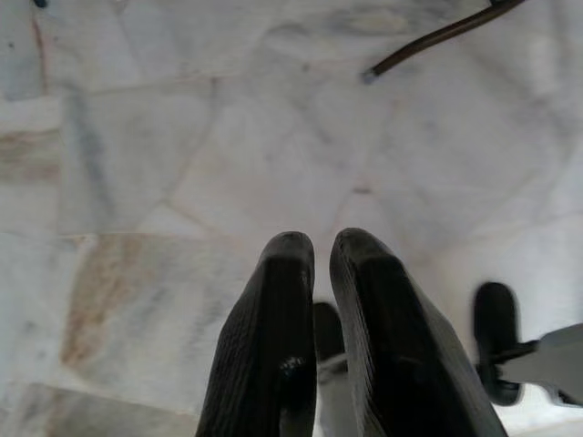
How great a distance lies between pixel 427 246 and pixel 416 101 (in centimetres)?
30.2

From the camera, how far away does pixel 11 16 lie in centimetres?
87.9

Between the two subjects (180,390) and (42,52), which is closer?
(180,390)

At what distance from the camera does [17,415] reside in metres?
0.725

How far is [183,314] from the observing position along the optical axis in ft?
2.307

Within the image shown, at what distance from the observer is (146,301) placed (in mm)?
721

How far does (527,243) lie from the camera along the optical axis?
64.9 cm

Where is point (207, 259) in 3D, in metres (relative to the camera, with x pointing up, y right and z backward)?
(-0.082, -0.172, -0.719)

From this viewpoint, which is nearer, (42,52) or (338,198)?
(338,198)

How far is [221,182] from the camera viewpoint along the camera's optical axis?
0.758 metres

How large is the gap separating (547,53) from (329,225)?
586 millimetres

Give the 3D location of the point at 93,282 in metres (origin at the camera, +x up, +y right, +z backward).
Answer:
(-0.133, -0.416, -0.755)

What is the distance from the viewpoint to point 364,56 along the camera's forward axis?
778mm

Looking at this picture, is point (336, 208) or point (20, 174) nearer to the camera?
point (336, 208)

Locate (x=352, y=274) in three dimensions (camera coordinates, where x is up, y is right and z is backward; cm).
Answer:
(-1.1, 1.2, -7.5)

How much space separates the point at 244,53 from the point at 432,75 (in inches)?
15.82

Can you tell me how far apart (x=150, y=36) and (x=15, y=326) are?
2.264 ft

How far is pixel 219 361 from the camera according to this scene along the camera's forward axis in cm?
6.4

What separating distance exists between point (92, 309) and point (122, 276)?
3.55 inches

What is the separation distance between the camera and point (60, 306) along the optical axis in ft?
2.486

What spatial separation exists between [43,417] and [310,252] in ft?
2.911
